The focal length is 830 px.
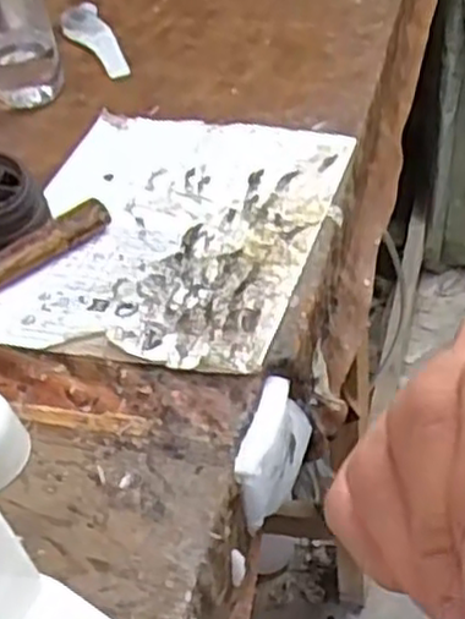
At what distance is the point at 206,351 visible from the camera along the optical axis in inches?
22.19

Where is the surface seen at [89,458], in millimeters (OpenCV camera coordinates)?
(-87, 92, 514)

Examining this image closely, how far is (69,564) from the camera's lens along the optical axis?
459mm

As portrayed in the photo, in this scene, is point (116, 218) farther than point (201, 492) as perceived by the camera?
Yes

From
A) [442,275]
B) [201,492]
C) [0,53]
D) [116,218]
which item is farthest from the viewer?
[442,275]

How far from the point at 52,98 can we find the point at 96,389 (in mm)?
396

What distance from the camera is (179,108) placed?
83.7 centimetres

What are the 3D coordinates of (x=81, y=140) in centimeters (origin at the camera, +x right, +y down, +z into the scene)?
(-13.2, -14.4, 80.3)

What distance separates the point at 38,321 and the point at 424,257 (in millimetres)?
1106

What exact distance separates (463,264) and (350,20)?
0.794m

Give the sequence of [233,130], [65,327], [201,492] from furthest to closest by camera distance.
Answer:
[233,130], [65,327], [201,492]

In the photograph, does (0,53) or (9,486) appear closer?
(9,486)

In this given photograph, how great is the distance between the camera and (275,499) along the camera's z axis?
55.0cm

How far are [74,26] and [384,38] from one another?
0.322 meters

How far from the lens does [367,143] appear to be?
2.542 ft

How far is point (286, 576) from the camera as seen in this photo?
1.173 metres

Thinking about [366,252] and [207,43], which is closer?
[366,252]

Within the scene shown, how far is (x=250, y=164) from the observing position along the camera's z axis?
2.401 feet

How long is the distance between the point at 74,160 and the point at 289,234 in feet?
0.729

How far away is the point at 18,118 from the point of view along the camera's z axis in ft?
2.801

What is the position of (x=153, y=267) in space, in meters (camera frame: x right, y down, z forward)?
(-0.057, -0.028, 0.646)

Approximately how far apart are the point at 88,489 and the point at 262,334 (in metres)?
0.157

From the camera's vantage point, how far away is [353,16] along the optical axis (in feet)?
2.993
